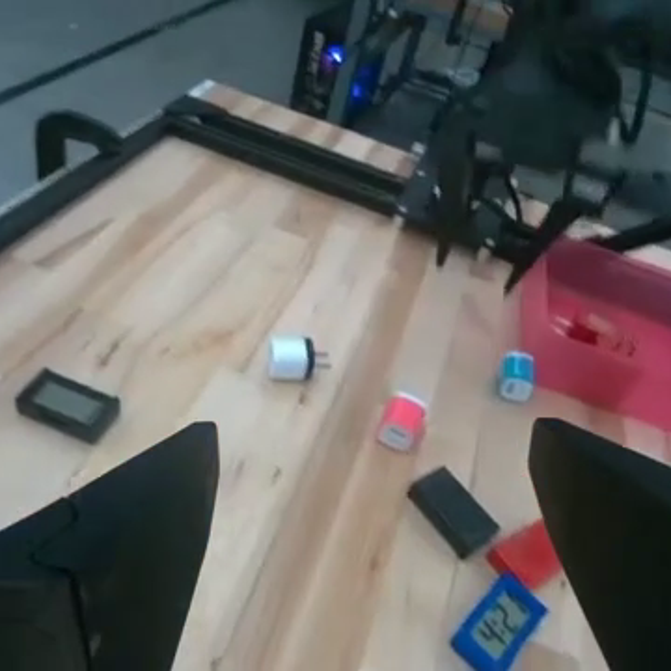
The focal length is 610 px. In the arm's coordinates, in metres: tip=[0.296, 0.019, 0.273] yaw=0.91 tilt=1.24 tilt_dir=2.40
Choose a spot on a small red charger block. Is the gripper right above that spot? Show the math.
Small red charger block: pixel (520, 556)
Going straight down, the gripper lands: below the picture
Offset right in the picture ≈ 0.185 m
Offset up in the picture ≈ 0.155 m
Picture right, in the arm's axes = (cos(yaw), sin(yaw)) = (cos(0.91), sin(0.91)) = (0.614, 0.790)
Picture up, in the arm's axes = (-sin(yaw), cos(yaw)) = (-0.790, 0.614)
Move = offset right × picture right + offset up × picture up = 0.185 × (0.614, 0.790) + 0.155 × (-0.790, 0.614) = (-0.009, 0.241) m
New position = tip + move = (0.296, 0.019) + (-0.009, 0.241) = (0.287, 0.260) m
Distance to move = √((-0.009)² + 0.241²) = 0.241 m
Lined up (within 0.02 m)? 0.241 ≥ 0.02, so no
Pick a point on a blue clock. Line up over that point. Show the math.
Blue clock: pixel (500, 625)
Going straight down, the gripper lands: below the picture
Offset right in the picture ≈ 0.161 m
Offset up in the picture ≈ 0.107 m
Picture right, in the arm's axes = (cos(yaw), sin(yaw)) = (cos(0.91), sin(0.91)) = (0.614, 0.790)
Picture up, in the arm's axes = (-sin(yaw), cos(yaw)) = (-0.790, 0.614)
Move = offset right × picture right + offset up × picture up = 0.161 × (0.614, 0.790) + 0.107 × (-0.790, 0.614) = (0.014, 0.193) m
New position = tip + move = (0.296, 0.019) + (0.014, 0.193) = (0.310, 0.212) m
Distance to move = √(0.014² + 0.193²) = 0.194 m
Lined up to begin with (within 0.02 m)? 0.194 ≥ 0.02, so no
